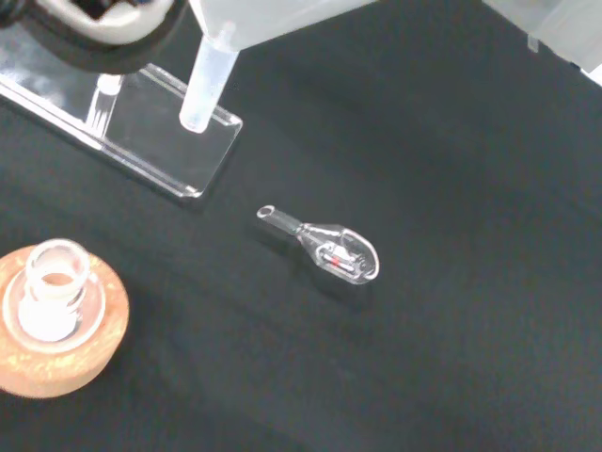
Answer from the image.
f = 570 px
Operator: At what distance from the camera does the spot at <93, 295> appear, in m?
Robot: 0.322 m
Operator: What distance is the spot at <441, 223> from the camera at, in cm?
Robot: 55.3 cm
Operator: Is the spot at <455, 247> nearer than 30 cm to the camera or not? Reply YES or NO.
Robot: NO
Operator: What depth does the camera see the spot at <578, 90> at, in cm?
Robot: 87.0 cm
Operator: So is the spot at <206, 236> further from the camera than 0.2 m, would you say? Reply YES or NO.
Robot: YES
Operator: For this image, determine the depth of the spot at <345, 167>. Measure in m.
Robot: 0.528 m
